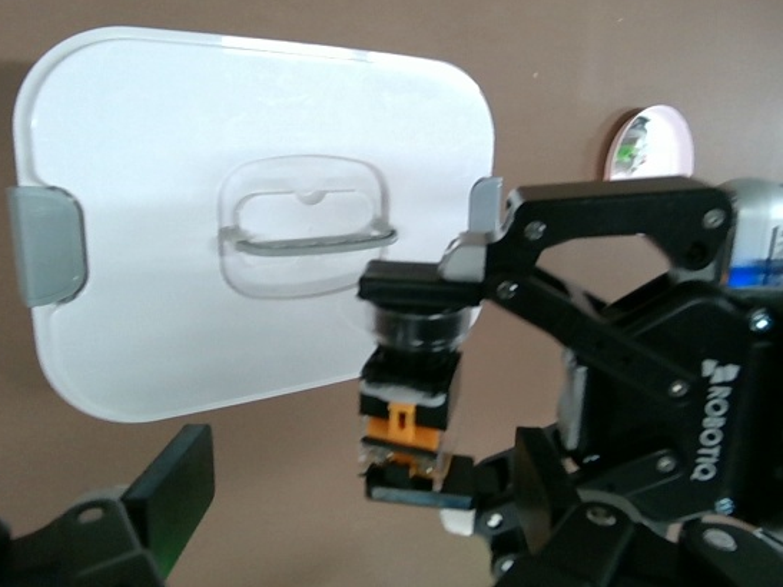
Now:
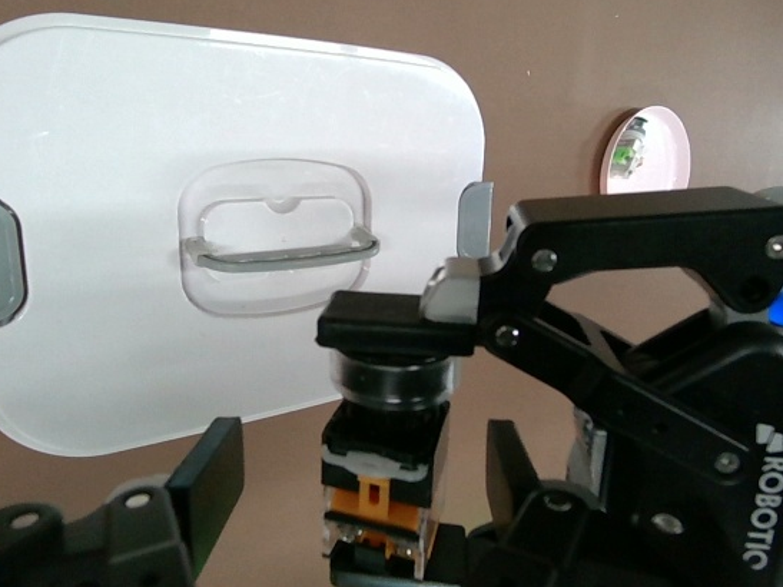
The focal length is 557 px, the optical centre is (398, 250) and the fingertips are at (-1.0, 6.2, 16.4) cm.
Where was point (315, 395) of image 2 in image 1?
[338, 372]
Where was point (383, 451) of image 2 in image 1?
[409, 383]
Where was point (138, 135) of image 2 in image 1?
[183, 134]
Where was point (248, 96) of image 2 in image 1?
[279, 99]
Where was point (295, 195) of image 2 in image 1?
[321, 188]
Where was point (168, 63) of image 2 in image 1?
[210, 70]
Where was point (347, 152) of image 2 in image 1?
[367, 149]
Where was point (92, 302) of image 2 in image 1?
[143, 283]
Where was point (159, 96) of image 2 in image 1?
[202, 99]
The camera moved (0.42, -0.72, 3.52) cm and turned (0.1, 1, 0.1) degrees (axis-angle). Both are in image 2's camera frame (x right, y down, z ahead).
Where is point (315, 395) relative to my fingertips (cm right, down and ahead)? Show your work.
Same point in image 1: (338, 372)
Lens distortion: small
Without the rotation = (338, 372) rotated by (-0.1, -1, -0.1) degrees = (328, 373)
Shift in y = 373 − 395 = -22 px
Pixels from centre = 373 − 250 = 123 px
Depth = (focal length × move down − pixels from centre × move ahead) / shift = (557 × (-0.72) − 123 × 3.52) / (-22) = (-401.04 − 432.96) / (-22) = -834 / (-22) = 37.9 cm
Right of the camera = (x − centre x) × depth / focal length = (315 − 398) × 37.9 / 557 = -5.6 cm
Down from the camera = (y − centre y) × depth / focal length = (395 − 250) × 37.9 / 557 = 9.9 cm
From the fingertips = (right, down, depth) − fingertips = (-5.6, 9.9, 37.9) − (-1.0, 6.2, 16.4) = (-4.6, 3.7, 21.5) cm
If I closed now, would that point be between the fingertips? no
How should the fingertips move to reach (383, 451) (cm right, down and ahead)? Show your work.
Same point in image 1: (409, 383)
Lens distortion: small
Without the rotation = (409, 383) rotated by (-0.1, -1, -0.1) degrees = (400, 384)
Shift in y = 384 − 451 = -67 px
Pixels from centre = 384 − 250 = 134 px
Depth = (focal length × move down − pixels from centre × move ahead) / shift = (557 × (-0.72) − 134 × 3.52) / (-67) = (-401.04 − 471.68) / (-67) = -872.72 / (-67) = 13.0 cm
Right of the camera = (x − centre x) × depth / focal length = (383 − 398) × 13.0 / 557 = -0.4 cm
Down from the camera = (y − centre y) × depth / focal length = (451 − 250) × 13.0 / 557 = 4.7 cm
From the fingertips = (right, down, depth) − fingertips = (-0.4, 4.7, 13.0) − (-1.0, 6.2, 16.4) = (0.6, -1.5, -3.4) cm
If I closed now, would that point be between the fingertips? maybe
